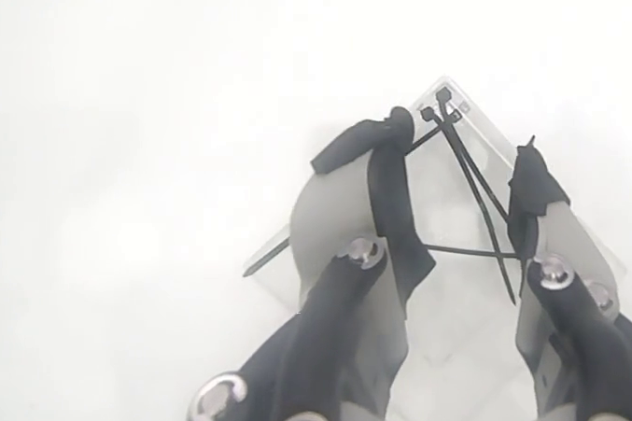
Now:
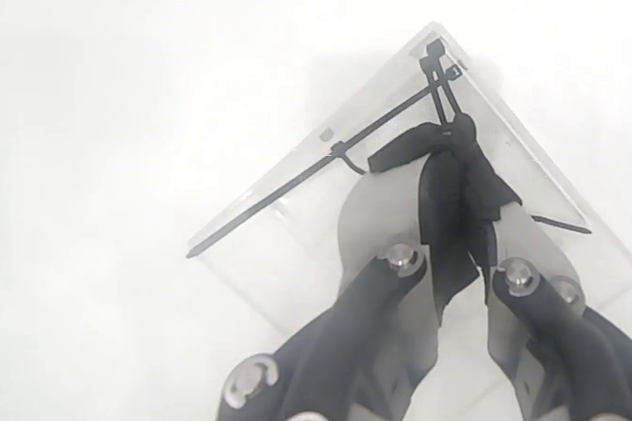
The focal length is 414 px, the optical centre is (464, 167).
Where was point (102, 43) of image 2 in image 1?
[173, 84]
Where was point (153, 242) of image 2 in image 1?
[202, 259]
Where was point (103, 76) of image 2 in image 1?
[171, 111]
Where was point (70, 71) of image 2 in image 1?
[142, 108]
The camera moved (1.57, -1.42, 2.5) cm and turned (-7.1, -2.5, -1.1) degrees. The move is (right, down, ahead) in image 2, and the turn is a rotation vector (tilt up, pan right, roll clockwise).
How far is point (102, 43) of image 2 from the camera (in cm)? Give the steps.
Match in image 1: (173, 84)
Lens distortion: small
Corrected for the turn = (173, 84) rotated by (7.1, 2.5, 1.1) degrees = (192, 27)
Parallax in x = 192 − 102 = 90 px
Pixels from centre = 192 − 464 = -272 px
Depth = (focal length × move right − pixels from centre × move ahead) / parallax = (414 × 1.57 − (-272) × 2.5) / 90 = (649.98 − (-680)) / 90 = 1329.98 / 90 = 14.8 cm
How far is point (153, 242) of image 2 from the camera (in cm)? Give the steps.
Match in image 1: (202, 259)
Lens distortion: small
Corrected for the turn = (202, 259) rotated by (7.1, 2.5, 1.1) degrees = (230, 200)
Parallax in x = 230 − 153 = 77 px
Pixels from centre = 230 − 464 = -234 px
Depth = (focal length × move right − pixels from centre × move ahead) / parallax = (414 × 1.57 − (-234) × 2.5) / 77 = (649.98 − (-585)) / 77 = 1234.98 / 77 = 16.0 cm
